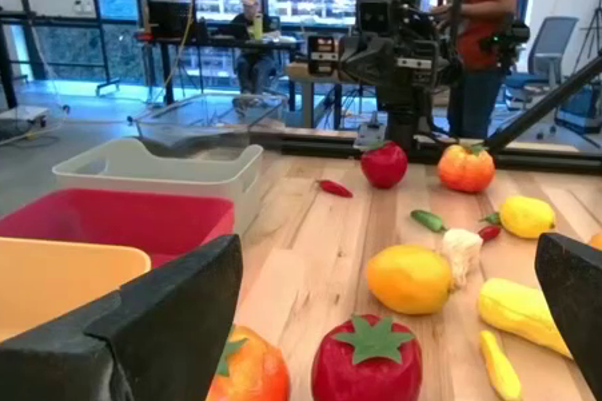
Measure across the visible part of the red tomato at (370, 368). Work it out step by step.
Actual size ≈ 6.2 cm
Opposite edges: (313, 368), (421, 368)
Size in pixels = 421 − 313 = 108 px
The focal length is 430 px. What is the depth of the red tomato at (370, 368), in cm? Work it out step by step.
Distance from the camera = focal length × actual size / size in pixels = 430 × 6.2 / 108 = 24.7 cm
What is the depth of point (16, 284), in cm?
31.0
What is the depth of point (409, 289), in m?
0.350
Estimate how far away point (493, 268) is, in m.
0.444
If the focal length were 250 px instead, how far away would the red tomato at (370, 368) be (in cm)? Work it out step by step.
Distance from the camera = focal length × actual size / size in pixels = 250 × 6.2 / 108 = 14.4 cm
